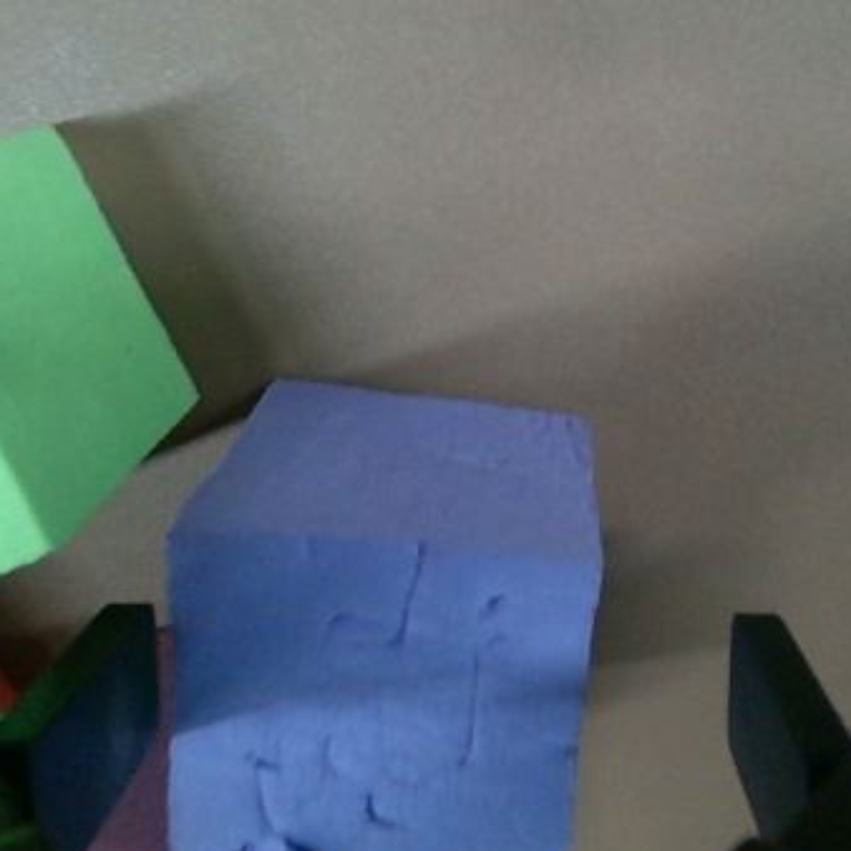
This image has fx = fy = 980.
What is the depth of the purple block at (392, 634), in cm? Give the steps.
Real size ≈ 6.0 cm
Endpoints: (172, 634), (592, 634)
Size in the image = 592 − 172 = 420 px
Depth = focal length × real size / size in the image = 980 × 6.0 / 420 = 14.0 cm
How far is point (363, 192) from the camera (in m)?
0.182
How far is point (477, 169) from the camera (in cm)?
18.0
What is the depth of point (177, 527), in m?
0.136
